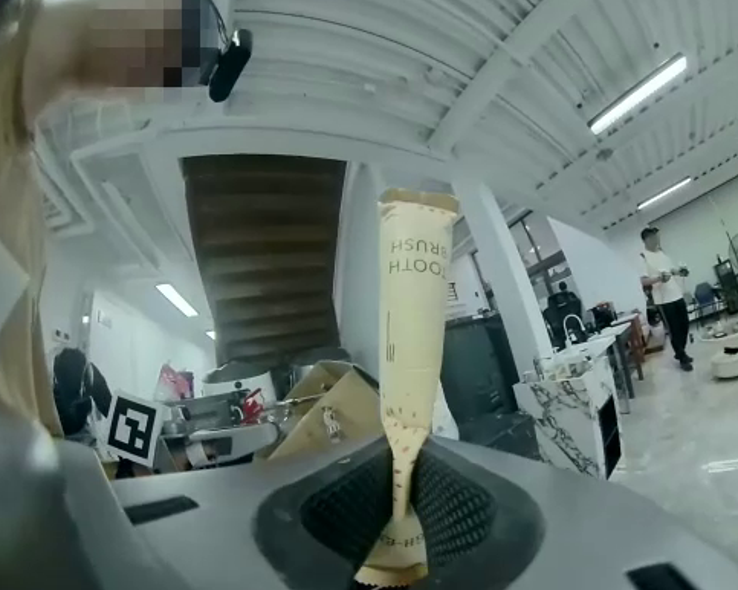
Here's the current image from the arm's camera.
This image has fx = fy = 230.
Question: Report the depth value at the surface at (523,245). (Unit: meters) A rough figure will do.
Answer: 6.4 metres

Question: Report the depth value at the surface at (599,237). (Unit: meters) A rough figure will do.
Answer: 3.9 metres

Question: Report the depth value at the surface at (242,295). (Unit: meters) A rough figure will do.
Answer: 2.3 metres

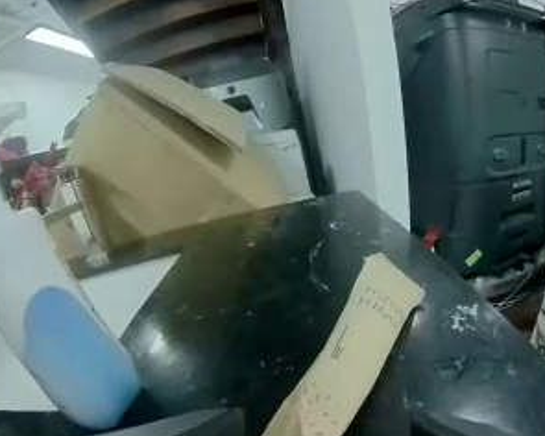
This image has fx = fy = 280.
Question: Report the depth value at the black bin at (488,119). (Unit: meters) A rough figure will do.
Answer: 0.7 metres

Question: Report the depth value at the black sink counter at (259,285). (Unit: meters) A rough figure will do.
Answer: 0.3 metres

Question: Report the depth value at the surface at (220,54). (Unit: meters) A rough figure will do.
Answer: 2.3 metres

